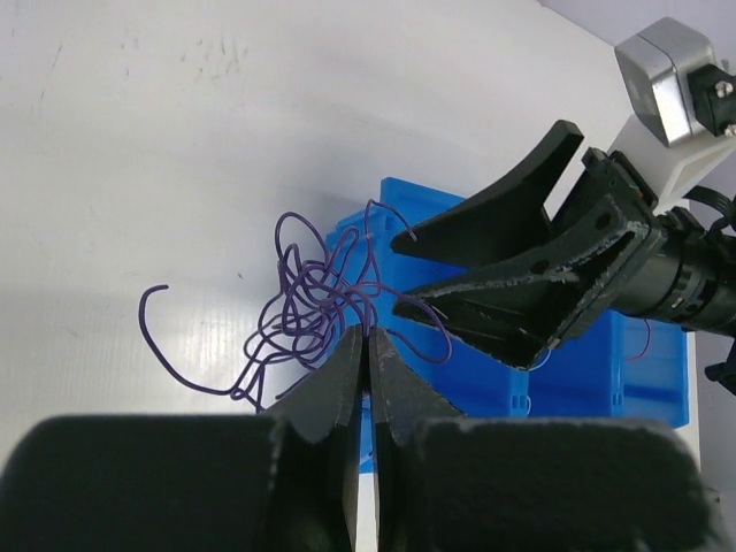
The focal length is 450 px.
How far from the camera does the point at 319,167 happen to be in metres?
0.44

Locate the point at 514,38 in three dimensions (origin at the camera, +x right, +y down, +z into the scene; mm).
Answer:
(195, -331, 605)

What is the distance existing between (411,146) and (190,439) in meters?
0.50

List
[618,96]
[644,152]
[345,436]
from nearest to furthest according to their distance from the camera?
[345,436], [644,152], [618,96]

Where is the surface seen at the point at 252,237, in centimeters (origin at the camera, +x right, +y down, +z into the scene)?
(-10.6, -4.1, 40.3)

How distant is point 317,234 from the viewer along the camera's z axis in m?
0.43

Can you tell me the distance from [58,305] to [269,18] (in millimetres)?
315

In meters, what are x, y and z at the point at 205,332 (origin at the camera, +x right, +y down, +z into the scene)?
(-0.138, 0.042, 0.376)

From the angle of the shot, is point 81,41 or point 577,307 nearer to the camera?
point 577,307

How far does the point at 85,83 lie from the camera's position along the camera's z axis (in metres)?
0.34

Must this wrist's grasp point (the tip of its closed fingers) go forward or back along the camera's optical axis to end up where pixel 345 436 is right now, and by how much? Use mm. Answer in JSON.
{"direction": "back", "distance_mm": 84}

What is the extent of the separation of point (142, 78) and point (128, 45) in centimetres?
2.8

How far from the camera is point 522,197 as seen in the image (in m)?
0.26

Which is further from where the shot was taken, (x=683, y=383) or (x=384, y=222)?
(x=683, y=383)

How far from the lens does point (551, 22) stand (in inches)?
25.60

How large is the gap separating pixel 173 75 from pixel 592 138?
1.939 feet

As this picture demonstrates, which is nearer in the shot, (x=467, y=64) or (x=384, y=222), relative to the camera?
(x=384, y=222)

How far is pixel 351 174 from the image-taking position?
45.9 centimetres

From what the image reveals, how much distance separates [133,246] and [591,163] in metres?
0.33

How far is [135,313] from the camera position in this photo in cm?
35.1

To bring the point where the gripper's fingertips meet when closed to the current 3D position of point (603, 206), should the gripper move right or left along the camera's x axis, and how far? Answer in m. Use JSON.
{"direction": "right", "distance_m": 0.102}

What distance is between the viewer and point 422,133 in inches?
20.09

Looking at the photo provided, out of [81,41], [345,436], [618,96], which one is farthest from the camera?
[618,96]

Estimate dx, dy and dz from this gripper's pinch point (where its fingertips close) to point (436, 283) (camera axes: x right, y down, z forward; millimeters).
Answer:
(36, -17, 86)

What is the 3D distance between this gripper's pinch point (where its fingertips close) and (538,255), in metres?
0.10

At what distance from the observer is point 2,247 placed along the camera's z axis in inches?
12.29

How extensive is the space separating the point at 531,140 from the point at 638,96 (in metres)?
0.44
